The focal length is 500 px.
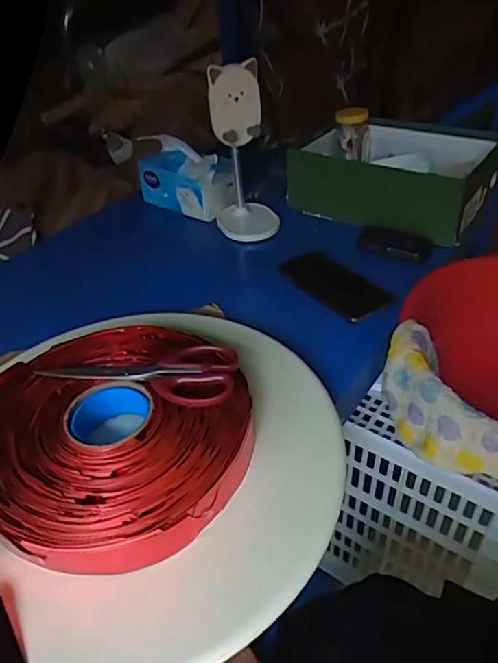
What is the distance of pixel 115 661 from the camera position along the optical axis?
34.5cm

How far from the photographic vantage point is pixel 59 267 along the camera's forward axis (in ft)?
3.396

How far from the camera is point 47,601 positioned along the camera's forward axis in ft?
1.238

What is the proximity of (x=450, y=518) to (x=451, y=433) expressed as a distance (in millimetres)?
172

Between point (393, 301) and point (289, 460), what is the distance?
30.6cm

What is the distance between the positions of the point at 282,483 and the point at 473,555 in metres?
0.353

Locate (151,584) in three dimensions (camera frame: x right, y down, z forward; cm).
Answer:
(-7.4, 19.2, 38.1)

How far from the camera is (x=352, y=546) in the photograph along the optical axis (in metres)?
0.829

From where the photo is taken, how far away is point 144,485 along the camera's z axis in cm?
40.2

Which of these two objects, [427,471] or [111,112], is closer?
[427,471]

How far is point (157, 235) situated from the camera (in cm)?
94.1

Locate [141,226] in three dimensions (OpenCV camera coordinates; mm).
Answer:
(-208, -204, 974)

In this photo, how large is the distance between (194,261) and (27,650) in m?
0.618

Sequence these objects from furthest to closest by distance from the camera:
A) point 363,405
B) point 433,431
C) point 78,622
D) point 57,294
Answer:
point 57,294, point 363,405, point 433,431, point 78,622

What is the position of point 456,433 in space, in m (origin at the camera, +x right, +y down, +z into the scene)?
(0.219, 0.108, 0.529)

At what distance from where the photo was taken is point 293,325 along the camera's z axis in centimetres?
70.8

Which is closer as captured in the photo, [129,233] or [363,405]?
[363,405]

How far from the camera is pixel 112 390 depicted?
19.19 inches

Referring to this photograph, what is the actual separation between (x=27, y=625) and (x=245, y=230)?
0.640 meters

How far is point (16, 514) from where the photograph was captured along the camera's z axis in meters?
0.388

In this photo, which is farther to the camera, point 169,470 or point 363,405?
point 363,405

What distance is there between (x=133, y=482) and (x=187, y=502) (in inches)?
1.97

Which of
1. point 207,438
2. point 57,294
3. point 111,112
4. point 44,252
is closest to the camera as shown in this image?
point 207,438
